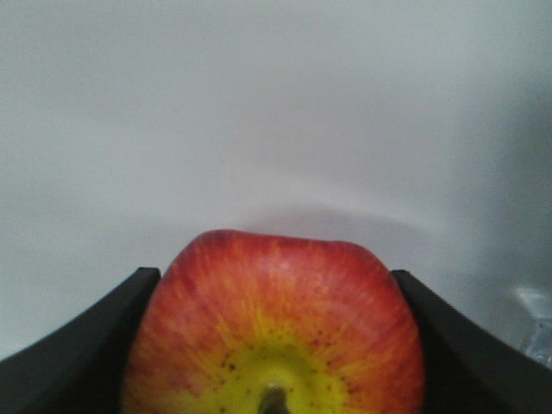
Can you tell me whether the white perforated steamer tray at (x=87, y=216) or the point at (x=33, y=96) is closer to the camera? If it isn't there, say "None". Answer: None
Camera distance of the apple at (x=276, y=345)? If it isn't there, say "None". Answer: 3.5 inches
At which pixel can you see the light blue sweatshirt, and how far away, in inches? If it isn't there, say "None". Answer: None
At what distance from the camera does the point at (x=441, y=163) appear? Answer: 5.5 inches
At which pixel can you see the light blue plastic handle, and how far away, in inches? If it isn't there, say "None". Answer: None
